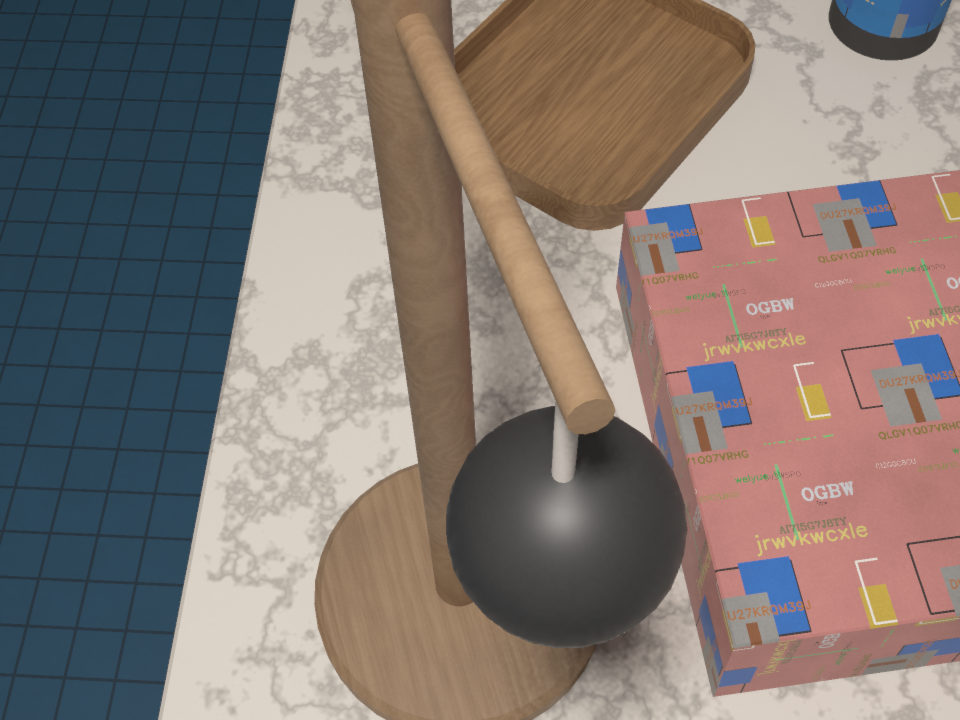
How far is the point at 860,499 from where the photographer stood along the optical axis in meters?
0.440

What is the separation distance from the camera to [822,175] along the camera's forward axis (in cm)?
58.4

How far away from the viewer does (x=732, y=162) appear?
59.0 centimetres

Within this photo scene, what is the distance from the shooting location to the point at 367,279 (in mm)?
560

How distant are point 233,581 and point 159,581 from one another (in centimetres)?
71.9

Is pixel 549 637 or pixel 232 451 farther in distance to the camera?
pixel 232 451

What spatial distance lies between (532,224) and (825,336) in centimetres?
15.3

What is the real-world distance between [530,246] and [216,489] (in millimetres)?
351

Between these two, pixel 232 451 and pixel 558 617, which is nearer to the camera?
pixel 558 617

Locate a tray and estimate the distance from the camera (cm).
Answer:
[600,96], 60.9 cm

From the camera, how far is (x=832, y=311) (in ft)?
1.578

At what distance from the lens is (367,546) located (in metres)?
0.479

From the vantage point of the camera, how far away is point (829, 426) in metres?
0.455

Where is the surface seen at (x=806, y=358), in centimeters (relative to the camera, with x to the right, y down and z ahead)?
(12.0, -0.1, 47.0)

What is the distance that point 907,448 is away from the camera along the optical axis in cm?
45.0

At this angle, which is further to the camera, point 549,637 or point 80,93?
point 80,93

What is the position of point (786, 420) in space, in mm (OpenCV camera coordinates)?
(109, 22, 457)

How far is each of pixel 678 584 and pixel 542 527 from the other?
30.2cm
